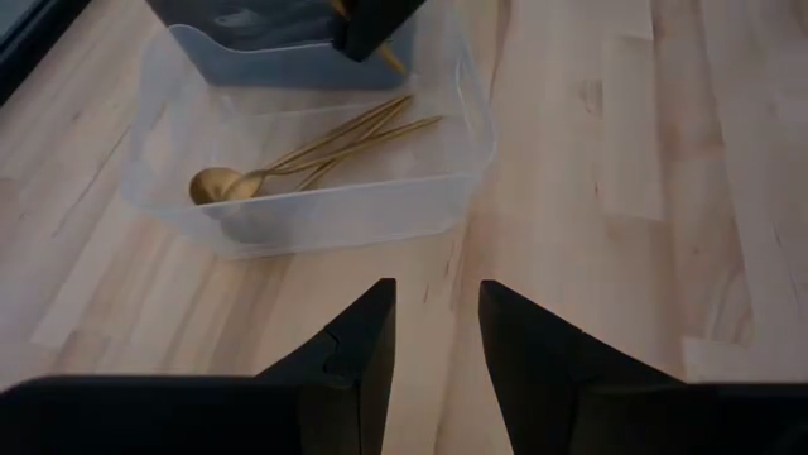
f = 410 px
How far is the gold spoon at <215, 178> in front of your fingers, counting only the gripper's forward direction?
About 17.2 cm
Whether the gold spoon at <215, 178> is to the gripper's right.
No
